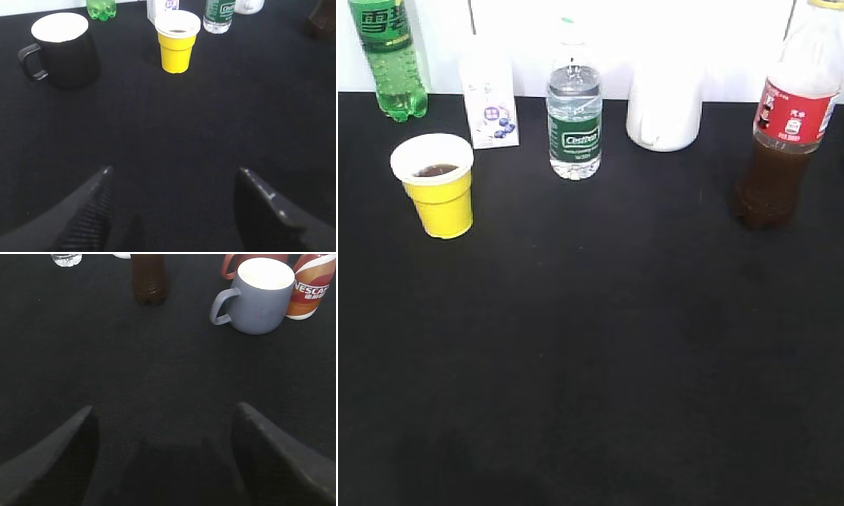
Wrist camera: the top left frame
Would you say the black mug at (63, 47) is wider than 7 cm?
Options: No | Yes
Yes
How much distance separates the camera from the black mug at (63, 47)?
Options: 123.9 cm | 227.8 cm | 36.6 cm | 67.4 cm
36.6 cm
